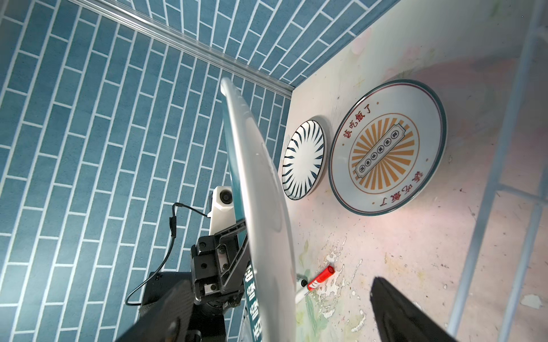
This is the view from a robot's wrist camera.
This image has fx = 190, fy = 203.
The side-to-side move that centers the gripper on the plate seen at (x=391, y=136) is 17.8cm to the right.
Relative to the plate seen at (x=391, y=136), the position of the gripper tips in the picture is lower.
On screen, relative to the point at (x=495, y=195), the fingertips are lower.
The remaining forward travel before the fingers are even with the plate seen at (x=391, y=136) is 23.3cm.
